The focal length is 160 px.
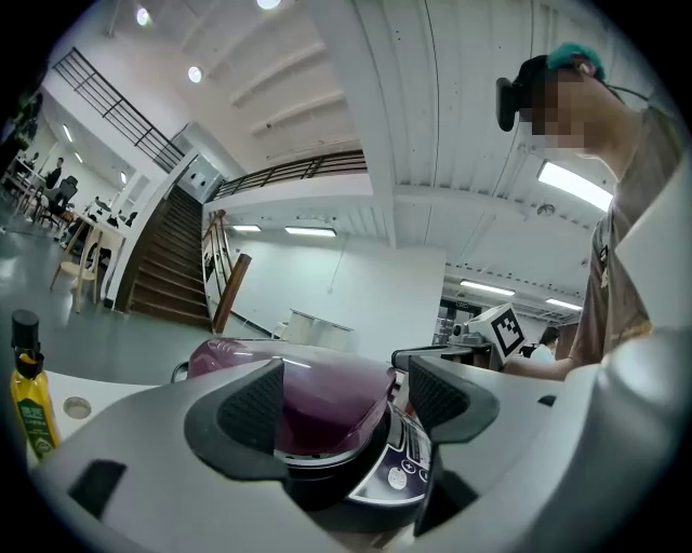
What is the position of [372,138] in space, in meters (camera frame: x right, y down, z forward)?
(0.245, -1.264, 1.199)

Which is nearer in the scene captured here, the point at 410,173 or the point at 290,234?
the point at 410,173

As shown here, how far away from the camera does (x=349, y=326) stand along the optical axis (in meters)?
2.793

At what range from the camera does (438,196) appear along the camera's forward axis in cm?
165.8

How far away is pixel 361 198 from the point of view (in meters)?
2.007

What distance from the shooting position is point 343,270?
10.485ft

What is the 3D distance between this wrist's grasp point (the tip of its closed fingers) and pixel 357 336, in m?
2.758

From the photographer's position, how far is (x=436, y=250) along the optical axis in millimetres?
2765

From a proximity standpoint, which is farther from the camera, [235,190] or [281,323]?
[235,190]

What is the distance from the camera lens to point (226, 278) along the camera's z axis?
7.628 ft

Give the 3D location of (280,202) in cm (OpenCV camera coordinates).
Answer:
(-113.5, -134.2, 261.5)

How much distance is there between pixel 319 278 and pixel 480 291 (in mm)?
3989

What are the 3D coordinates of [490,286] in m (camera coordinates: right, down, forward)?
(2.833, 0.159, 2.582)

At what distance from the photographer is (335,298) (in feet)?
10.005

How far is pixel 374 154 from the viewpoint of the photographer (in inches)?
53.35

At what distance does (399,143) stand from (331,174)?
1564mm

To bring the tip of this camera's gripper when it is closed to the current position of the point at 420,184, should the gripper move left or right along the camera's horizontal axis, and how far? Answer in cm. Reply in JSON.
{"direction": "right", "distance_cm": 91.5}

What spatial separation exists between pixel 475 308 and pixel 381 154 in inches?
209.13

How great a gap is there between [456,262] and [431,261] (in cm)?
87.0

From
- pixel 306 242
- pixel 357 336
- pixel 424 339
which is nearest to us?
pixel 424 339

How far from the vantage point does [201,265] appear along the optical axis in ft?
8.804

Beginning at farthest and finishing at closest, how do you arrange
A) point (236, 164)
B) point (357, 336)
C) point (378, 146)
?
point (236, 164) > point (357, 336) > point (378, 146)

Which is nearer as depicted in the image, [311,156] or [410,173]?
[410,173]

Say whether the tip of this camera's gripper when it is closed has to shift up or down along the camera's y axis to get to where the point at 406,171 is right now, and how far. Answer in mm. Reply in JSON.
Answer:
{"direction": "up", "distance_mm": 1319}

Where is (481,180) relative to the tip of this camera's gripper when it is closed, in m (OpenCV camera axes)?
(1.510, -1.145, 1.235)

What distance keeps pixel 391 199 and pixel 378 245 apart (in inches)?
52.77

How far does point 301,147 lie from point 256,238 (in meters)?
4.032
